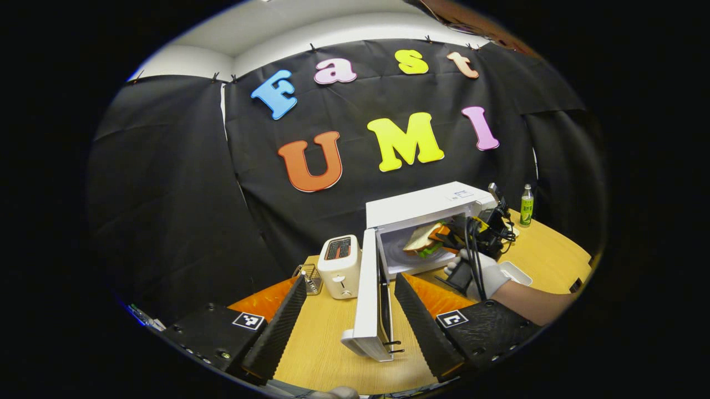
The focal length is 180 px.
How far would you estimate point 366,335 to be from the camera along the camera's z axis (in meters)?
0.140

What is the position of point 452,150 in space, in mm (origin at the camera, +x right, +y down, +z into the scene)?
(517, -302, 785)

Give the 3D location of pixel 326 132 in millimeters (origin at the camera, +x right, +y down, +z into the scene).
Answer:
(-127, -377, 784)

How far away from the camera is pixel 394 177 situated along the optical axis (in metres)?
0.829

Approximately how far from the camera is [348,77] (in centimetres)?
71.3

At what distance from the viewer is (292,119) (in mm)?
760

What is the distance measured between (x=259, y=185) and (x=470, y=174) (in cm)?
107.4

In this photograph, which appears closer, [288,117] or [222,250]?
[222,250]

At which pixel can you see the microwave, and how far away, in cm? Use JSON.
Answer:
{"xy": [430, 210], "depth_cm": 44.6}

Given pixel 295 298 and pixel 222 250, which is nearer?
pixel 295 298

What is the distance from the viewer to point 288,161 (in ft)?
2.589

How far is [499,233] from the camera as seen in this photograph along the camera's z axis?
0.261m

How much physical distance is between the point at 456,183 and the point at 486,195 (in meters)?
0.233

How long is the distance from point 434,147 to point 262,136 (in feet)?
2.861

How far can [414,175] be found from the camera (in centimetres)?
82.4

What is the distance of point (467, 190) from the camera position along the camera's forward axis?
522 mm

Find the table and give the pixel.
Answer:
(327,343)

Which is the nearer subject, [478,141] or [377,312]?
[377,312]

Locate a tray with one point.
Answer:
(516, 272)

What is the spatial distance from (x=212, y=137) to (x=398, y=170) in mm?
940

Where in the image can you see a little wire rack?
[310,277]
